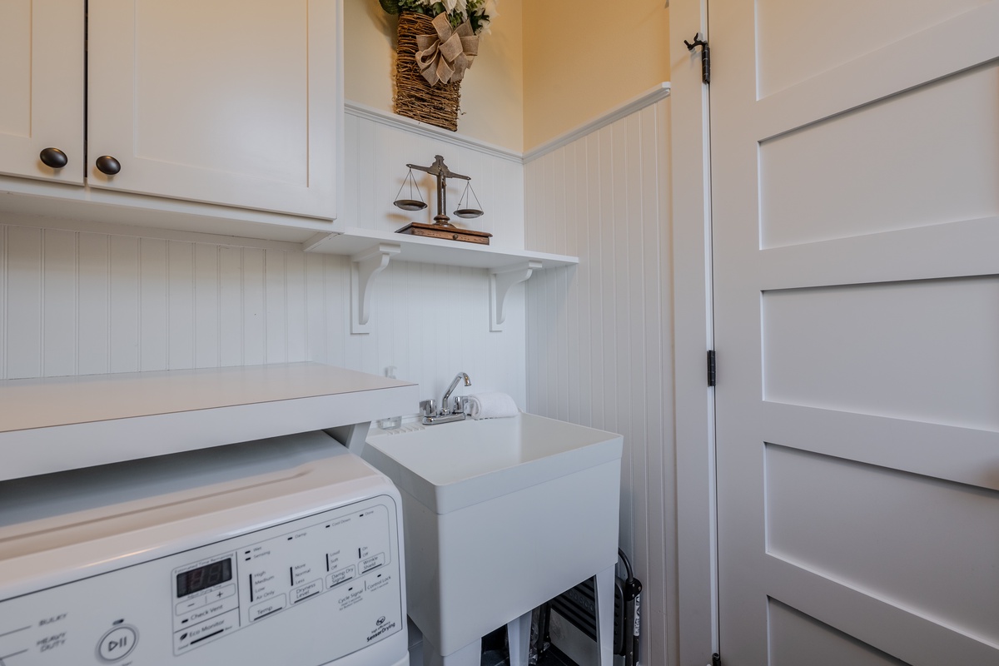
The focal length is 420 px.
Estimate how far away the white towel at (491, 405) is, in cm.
155.9
